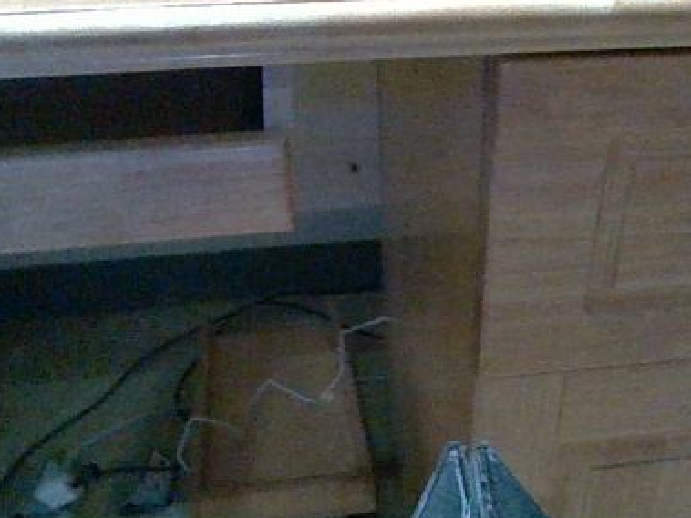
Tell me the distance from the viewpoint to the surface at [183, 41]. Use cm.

Estimated at 32.5cm.

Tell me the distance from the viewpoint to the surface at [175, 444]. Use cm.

Estimated at 122.1cm.

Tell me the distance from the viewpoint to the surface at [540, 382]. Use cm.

Estimated at 45.1cm.

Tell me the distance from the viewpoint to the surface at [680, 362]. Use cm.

Estimated at 44.9cm.

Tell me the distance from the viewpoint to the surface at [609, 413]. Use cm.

Estimated at 46.8cm.

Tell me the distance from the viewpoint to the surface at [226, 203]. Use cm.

Estimated at 35.8cm.

